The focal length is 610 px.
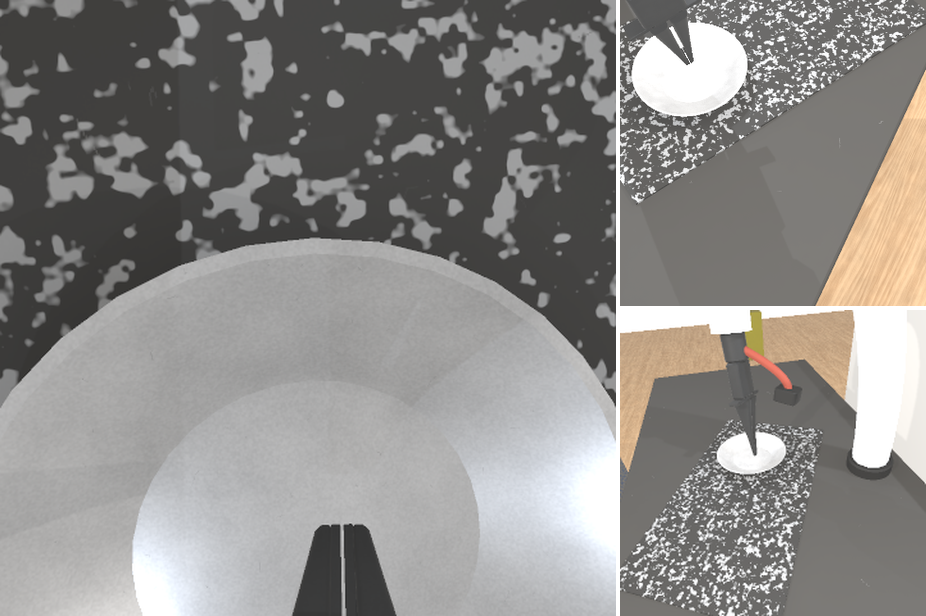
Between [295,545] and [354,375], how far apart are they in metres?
0.043

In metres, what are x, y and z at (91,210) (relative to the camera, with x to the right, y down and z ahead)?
(-0.046, -0.021, 0.135)

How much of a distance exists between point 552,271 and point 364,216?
49 millimetres

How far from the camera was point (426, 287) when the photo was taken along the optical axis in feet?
0.407

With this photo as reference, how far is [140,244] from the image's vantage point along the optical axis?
137 mm

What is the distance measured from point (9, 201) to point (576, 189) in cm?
12.9

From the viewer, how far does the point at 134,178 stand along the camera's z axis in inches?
5.30

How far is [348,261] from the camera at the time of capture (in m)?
0.120

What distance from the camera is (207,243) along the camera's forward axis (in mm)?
138

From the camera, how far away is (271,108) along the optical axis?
0.136m

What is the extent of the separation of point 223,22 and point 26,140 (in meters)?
0.048

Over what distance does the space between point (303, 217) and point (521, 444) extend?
73mm

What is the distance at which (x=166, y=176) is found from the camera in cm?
13.5

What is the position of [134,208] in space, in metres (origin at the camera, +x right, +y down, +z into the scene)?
(-0.038, -0.022, 0.135)

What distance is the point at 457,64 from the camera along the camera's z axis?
0.139 m

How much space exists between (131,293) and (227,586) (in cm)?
7.5

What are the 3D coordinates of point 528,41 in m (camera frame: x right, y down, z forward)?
(0.051, -0.062, 0.140)

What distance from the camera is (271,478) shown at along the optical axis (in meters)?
0.142
